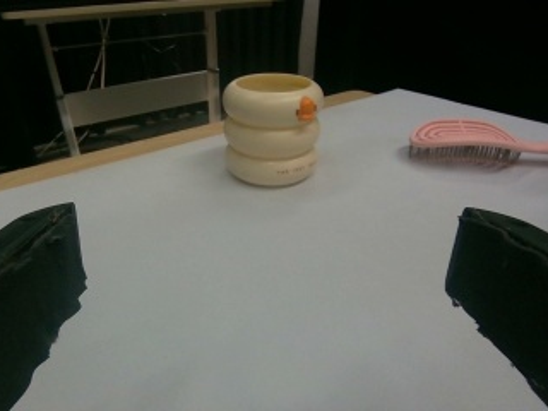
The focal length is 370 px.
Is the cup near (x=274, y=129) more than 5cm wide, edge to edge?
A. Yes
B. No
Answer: A.
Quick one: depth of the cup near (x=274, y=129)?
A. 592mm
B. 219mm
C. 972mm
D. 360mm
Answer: D.
